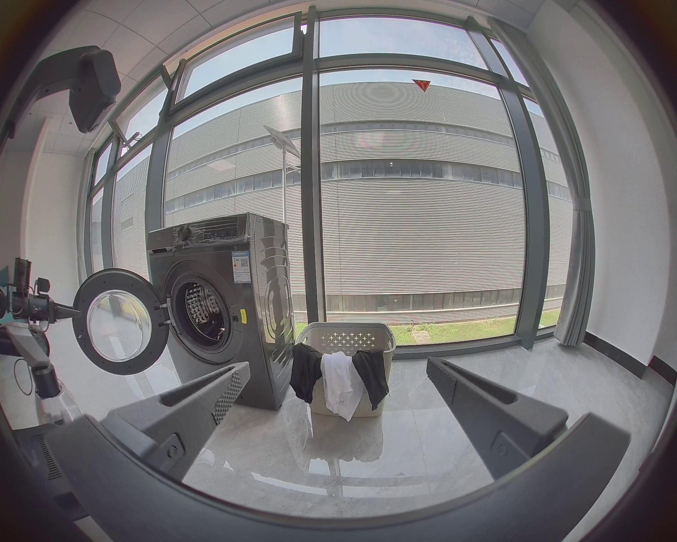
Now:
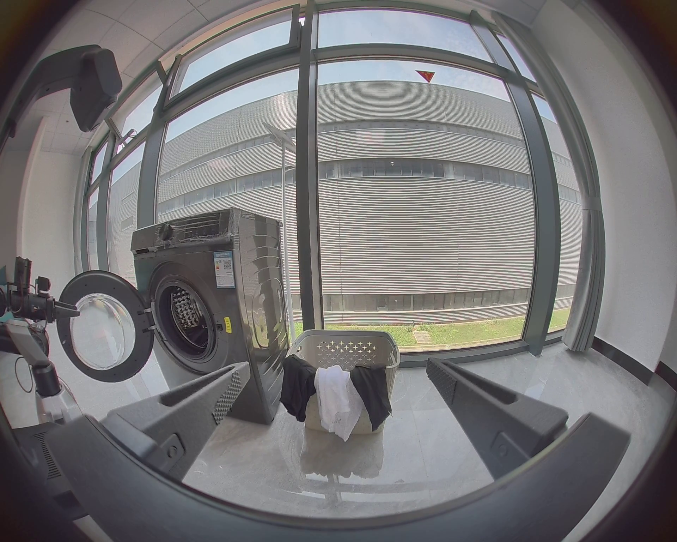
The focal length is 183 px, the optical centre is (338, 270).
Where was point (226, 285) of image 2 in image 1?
[243, 281]
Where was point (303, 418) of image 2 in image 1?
[310, 400]
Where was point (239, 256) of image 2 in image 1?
[254, 255]
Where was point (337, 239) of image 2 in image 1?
[339, 239]
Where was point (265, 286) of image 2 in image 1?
[273, 284]
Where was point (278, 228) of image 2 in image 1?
[283, 230]
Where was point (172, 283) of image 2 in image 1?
[190, 279]
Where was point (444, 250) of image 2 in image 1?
[437, 249]
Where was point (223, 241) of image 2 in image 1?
[241, 242]
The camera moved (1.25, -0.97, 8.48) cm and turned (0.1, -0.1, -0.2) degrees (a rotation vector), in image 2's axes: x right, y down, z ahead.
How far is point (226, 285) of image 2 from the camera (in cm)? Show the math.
In image 1: (243, 281)
Lens distortion: too large to triangulate
Depth ≈ 50.0 cm
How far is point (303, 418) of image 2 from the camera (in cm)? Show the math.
In image 1: (310, 400)
Lens distortion: too large to triangulate
Depth ≈ 49.0 cm
